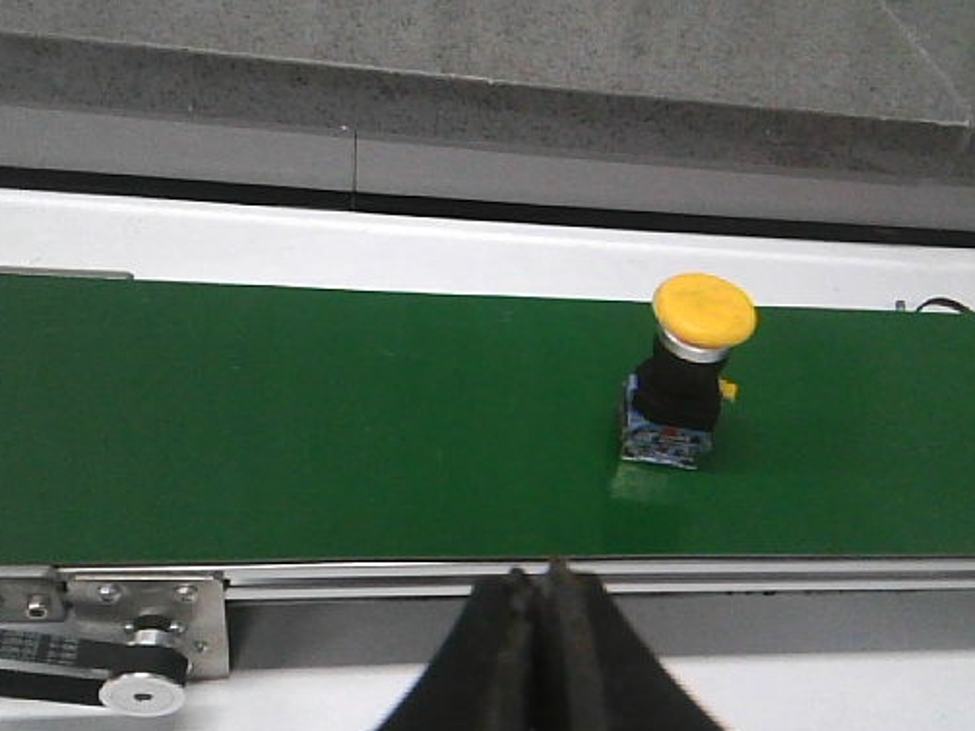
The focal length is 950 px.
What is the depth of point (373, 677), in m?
0.38
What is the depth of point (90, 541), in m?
0.32
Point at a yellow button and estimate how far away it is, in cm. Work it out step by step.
Pixel: (704, 311)
Edge pixels: (656, 311), (754, 311)
Apparent size = 754 - 656 = 98 px
Physical size ≈ 3.6 cm
Distance = focal length * physical size / apparent size = 950 * 3.6 / 98 = 34.9 cm
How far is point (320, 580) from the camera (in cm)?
33.4
